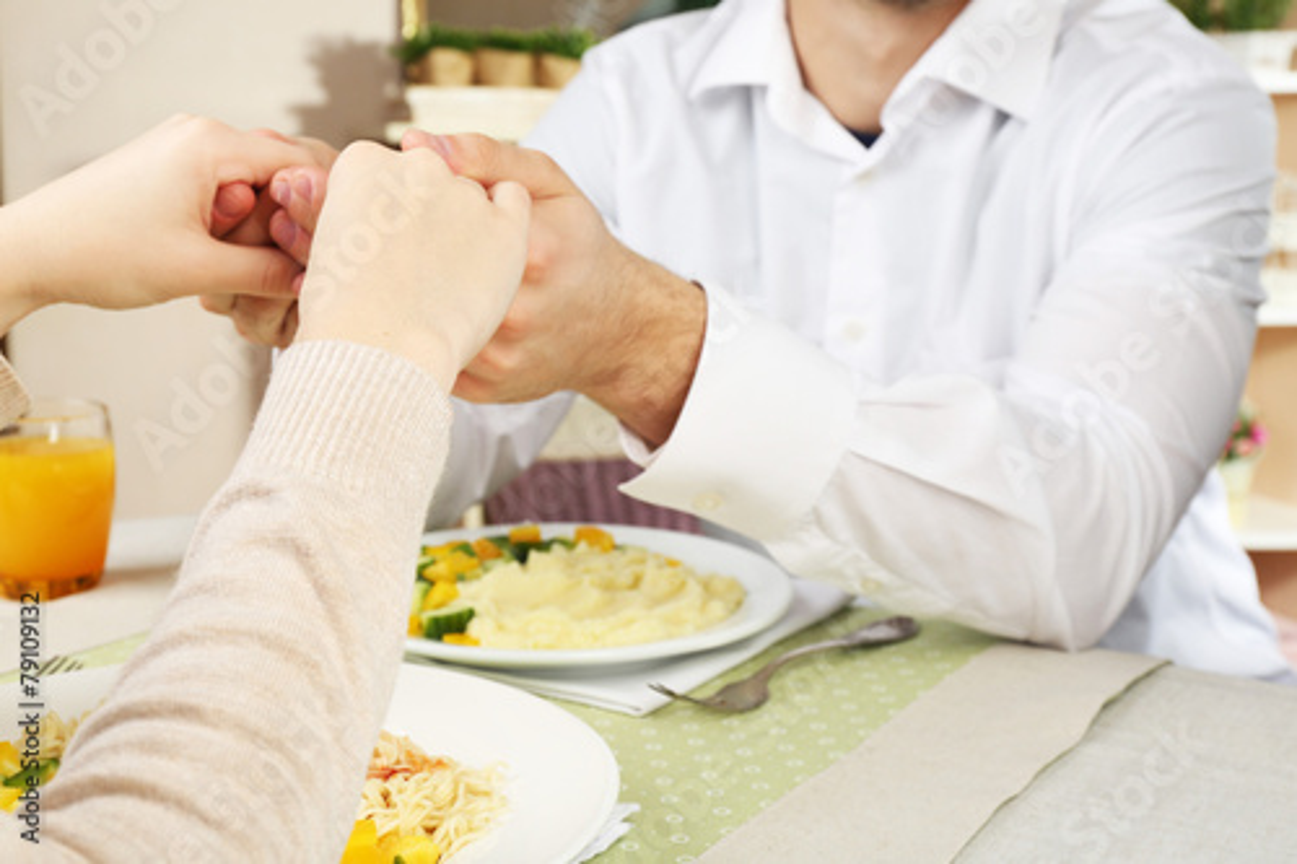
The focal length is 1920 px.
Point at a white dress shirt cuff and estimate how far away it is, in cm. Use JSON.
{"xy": [750, 429], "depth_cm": 118.2}
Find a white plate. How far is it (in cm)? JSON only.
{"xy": [665, 543], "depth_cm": 138.0}
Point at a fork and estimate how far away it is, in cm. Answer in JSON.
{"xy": [763, 675], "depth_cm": 112.0}
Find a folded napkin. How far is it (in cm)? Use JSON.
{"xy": [675, 668], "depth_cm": 115.1}
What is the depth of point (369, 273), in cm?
81.9
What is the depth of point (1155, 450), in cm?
132.6
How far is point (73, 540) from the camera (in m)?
1.271
